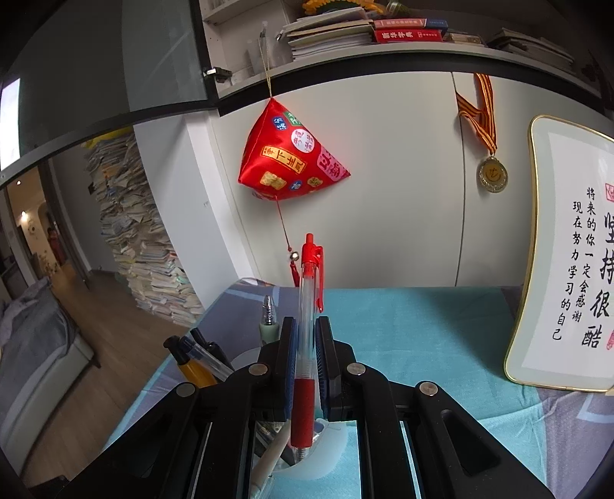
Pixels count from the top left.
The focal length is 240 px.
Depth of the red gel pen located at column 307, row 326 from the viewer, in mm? ~118 mm.
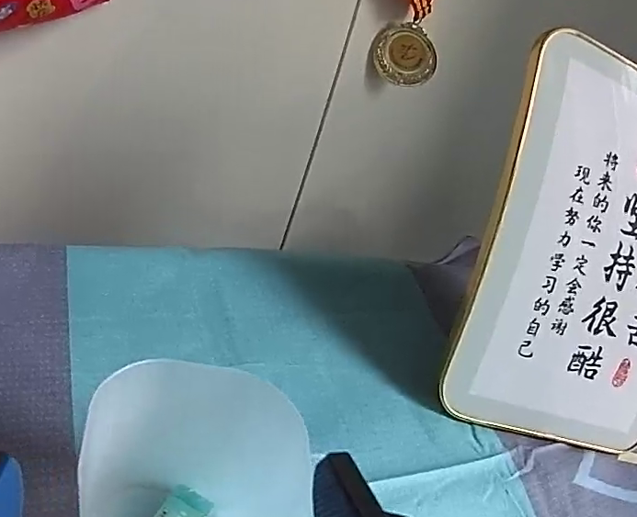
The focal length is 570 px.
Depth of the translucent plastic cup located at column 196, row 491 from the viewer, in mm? ~231 mm.
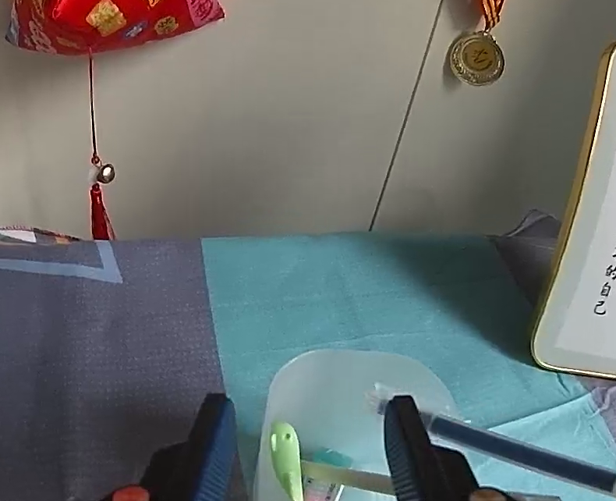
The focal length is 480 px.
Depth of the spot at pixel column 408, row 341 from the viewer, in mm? ~312 mm.
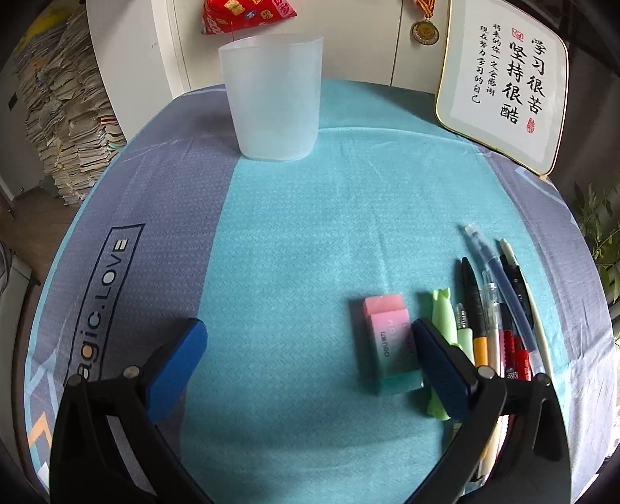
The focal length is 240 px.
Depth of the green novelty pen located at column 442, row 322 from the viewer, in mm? ~103 mm.
